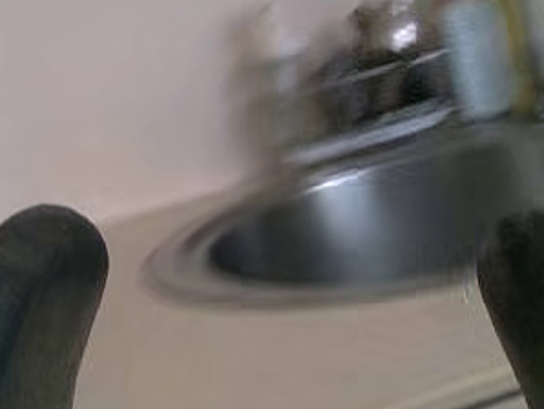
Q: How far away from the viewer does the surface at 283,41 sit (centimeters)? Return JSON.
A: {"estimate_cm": 77.6}
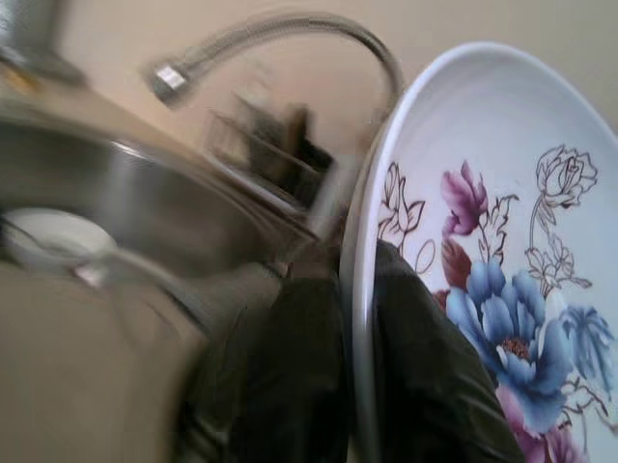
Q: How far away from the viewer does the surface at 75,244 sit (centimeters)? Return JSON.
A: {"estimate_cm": 52.8}
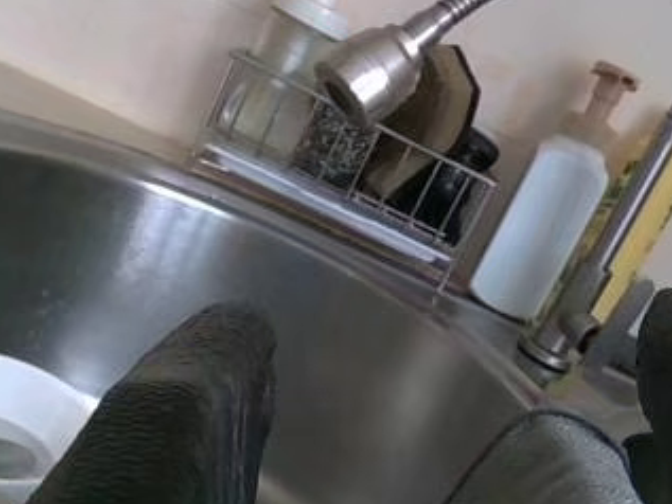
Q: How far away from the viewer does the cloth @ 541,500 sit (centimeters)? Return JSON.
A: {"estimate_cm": 40.4}
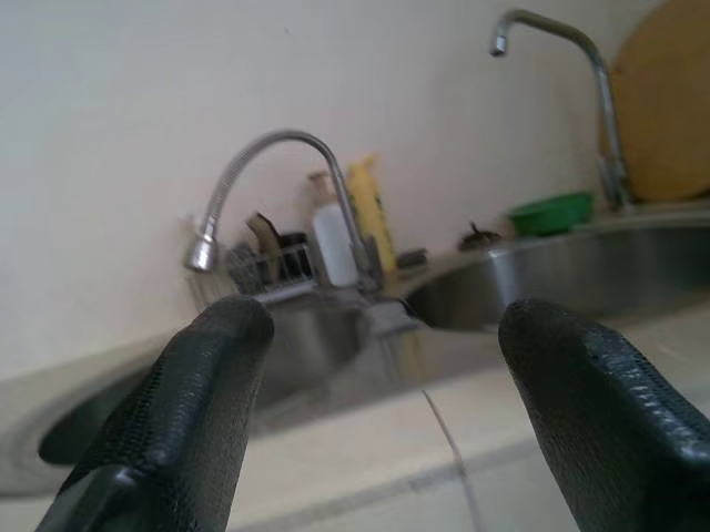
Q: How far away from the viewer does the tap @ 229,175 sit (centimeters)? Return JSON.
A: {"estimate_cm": 56.7}
